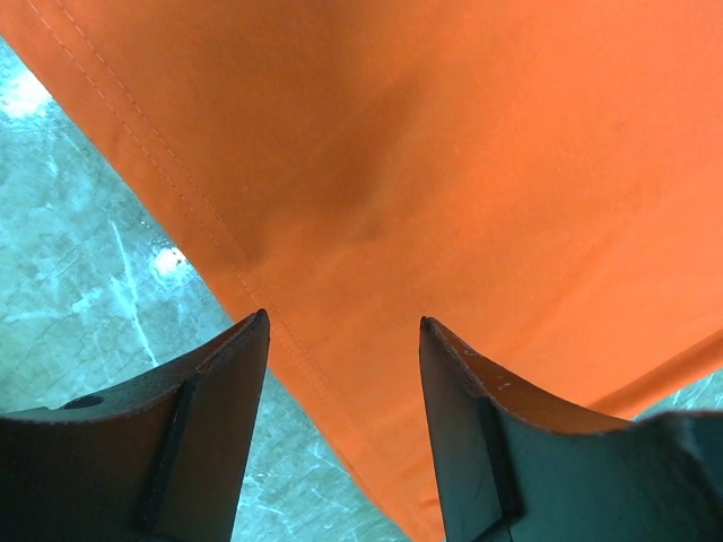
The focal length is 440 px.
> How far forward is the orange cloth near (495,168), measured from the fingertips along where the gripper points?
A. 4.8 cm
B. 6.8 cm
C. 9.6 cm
B. 6.8 cm
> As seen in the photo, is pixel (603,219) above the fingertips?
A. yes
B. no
A. yes
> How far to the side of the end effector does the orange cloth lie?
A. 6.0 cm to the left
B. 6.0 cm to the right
B. 6.0 cm to the right
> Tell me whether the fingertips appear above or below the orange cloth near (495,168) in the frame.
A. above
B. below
B. below
